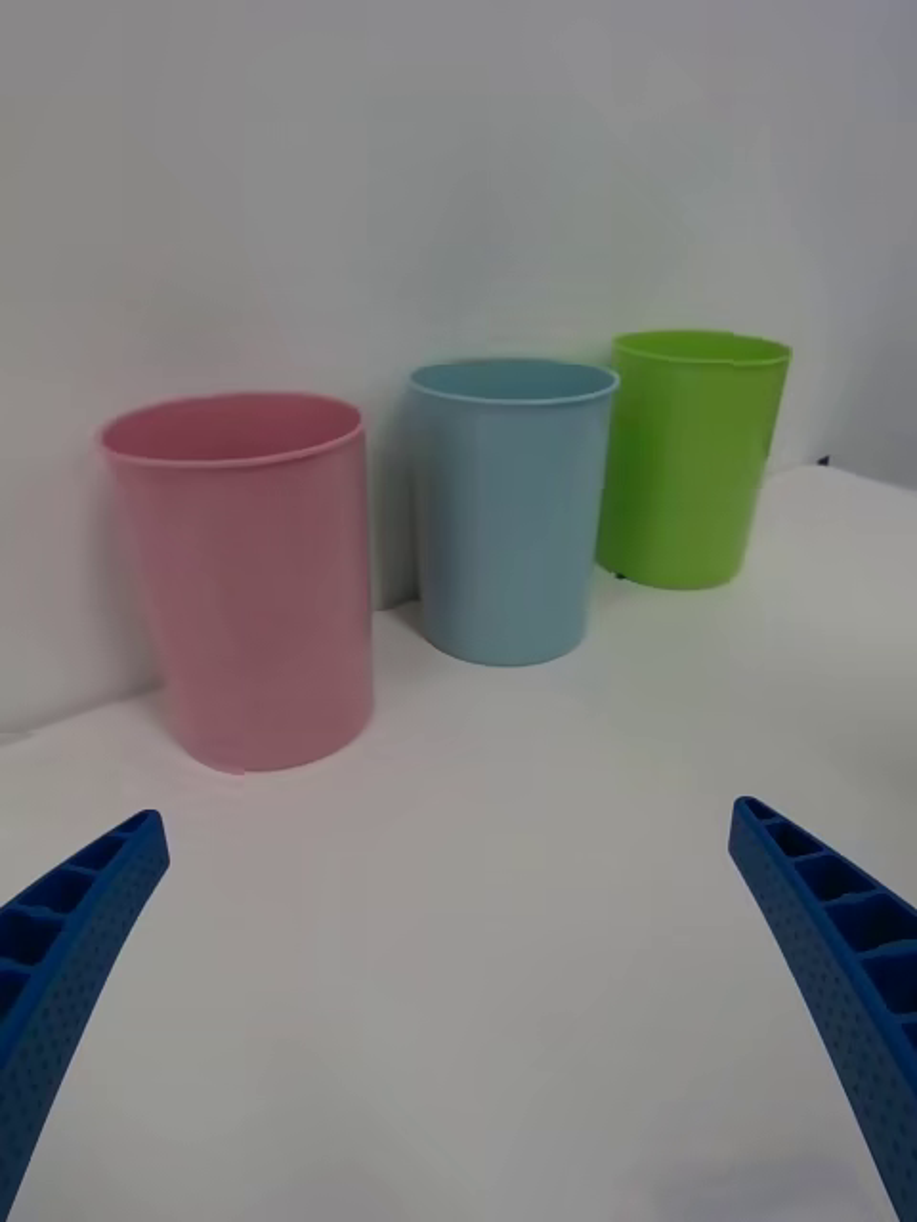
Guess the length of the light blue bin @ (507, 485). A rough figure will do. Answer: Probably 26 cm.
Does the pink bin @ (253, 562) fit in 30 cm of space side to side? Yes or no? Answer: yes
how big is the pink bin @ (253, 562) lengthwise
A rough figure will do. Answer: Around 27 cm long.
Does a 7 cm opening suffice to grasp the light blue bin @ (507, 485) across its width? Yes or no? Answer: no
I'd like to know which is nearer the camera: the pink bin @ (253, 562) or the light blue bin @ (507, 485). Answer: The pink bin.
